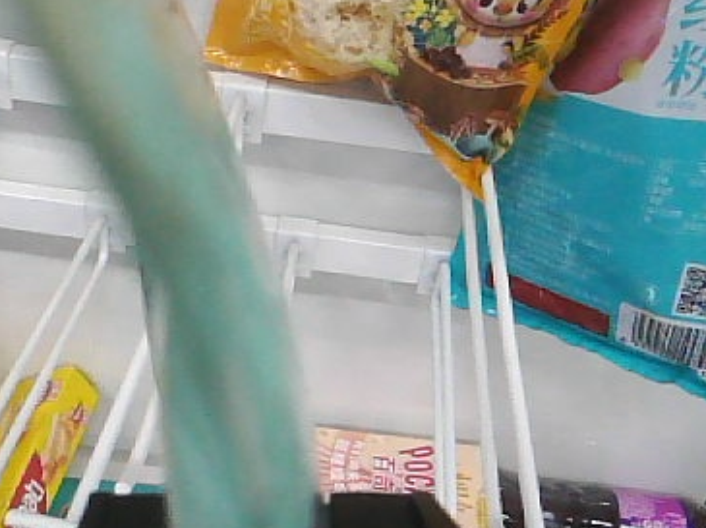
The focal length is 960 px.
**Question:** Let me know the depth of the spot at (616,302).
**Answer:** 0.508 m

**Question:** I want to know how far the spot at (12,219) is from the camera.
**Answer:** 0.597 m

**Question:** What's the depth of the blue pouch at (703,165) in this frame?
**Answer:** 0.452 m

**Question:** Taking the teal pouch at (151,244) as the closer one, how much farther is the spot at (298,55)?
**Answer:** 0.424 m

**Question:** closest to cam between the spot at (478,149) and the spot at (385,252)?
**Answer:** the spot at (478,149)

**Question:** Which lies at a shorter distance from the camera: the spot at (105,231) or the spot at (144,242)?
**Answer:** the spot at (144,242)

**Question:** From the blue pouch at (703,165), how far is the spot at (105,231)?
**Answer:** 0.348 m

